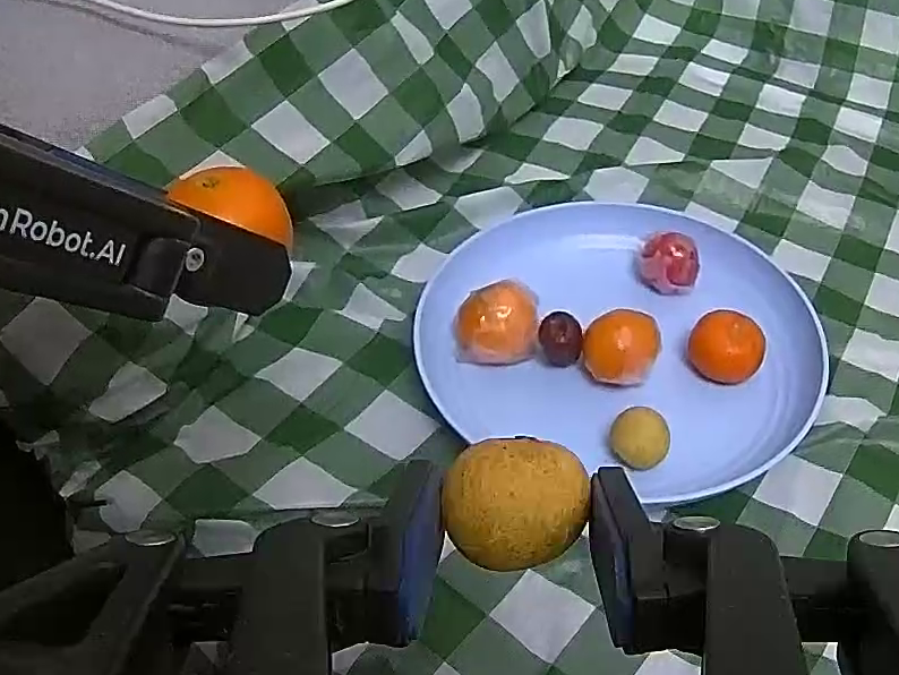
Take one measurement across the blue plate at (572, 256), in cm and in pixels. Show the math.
Physical size ≈ 20.1 cm
Edge pixels: (433, 277), (817, 414)
Apparent size = √((817 - 433)² + (414 - 277)²) = 408 px
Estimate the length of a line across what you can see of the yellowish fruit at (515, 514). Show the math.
Physical size ≈ 2.2 cm
Edge pixels: (515, 438), (515, 570)
Apparent size = 570 - 438 = 132 px
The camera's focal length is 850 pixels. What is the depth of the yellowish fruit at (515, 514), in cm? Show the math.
Distance = focal length · physical size / apparent size = 850 · 2.2 / 132 = 14.2 cm
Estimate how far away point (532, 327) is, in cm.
40.5
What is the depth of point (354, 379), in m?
0.404
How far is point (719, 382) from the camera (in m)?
0.405
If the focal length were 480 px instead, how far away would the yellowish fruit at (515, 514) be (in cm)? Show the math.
Distance = focal length · physical size / apparent size = 480 · 2.2 / 132 = 8.0 cm
